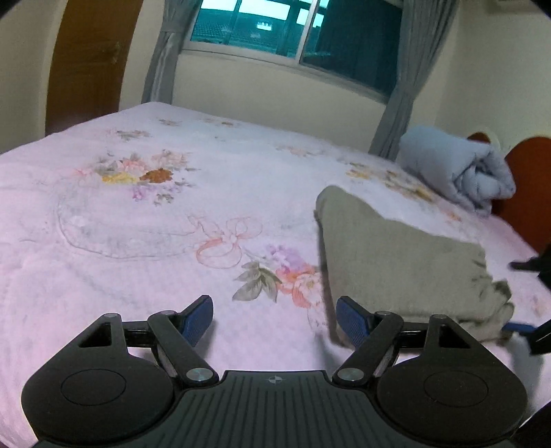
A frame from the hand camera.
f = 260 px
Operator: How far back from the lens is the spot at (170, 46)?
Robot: 1230 millimeters
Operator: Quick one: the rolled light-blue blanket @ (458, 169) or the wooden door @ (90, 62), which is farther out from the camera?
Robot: the wooden door
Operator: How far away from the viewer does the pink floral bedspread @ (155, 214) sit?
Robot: 301 millimeters
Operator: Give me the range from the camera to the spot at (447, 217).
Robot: 694 millimeters
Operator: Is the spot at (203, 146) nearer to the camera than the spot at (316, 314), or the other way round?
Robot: the spot at (316, 314)
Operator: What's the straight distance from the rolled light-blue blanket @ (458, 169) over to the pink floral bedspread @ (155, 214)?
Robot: 1118 millimeters
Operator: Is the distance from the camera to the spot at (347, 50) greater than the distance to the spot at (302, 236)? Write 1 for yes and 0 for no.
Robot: 1
